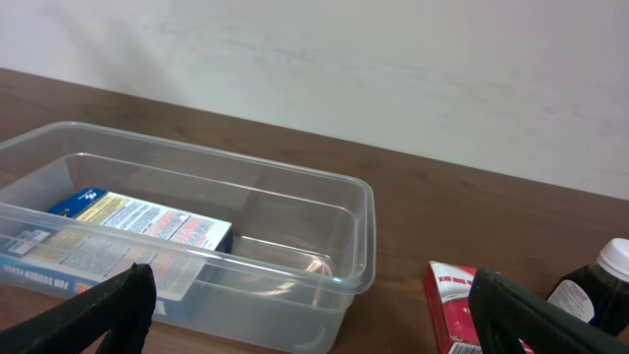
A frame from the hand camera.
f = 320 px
Input: Tell me the horizontal and vertical moves to align the end effector with the container at (x=269, y=295). (in cm) Leave out the unit. Use signs: + is left and up.
Output: (2.9, -9.3)
Input: Camera-to-container at (x=269, y=295) range in cm? Leave out the unit.
Output: 21.7
